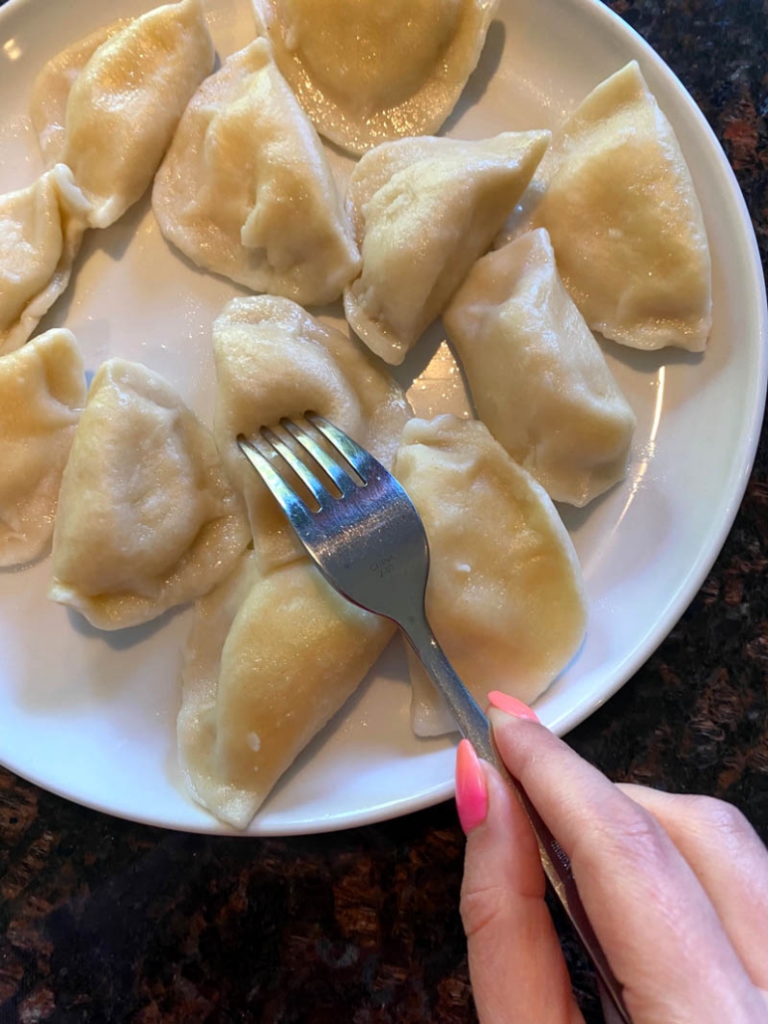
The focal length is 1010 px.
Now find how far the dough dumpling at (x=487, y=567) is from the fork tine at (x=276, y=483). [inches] 2.5
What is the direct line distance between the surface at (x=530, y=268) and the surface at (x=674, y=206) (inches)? 1.8
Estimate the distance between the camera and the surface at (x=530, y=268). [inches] 11.2
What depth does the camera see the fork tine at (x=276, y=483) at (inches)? 10.5
